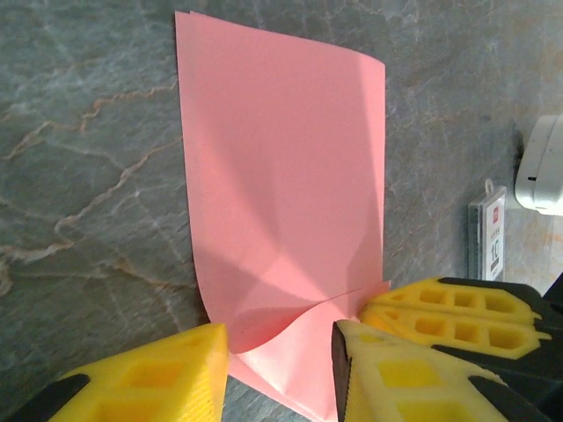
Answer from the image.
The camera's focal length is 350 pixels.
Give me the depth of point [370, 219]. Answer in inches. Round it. 6
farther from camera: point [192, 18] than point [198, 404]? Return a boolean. true
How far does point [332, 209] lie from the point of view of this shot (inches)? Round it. 5
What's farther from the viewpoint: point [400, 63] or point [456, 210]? point [456, 210]
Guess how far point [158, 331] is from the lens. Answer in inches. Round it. 4
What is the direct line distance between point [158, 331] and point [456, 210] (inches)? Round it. 8
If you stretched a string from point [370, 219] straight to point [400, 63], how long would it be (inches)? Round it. 3
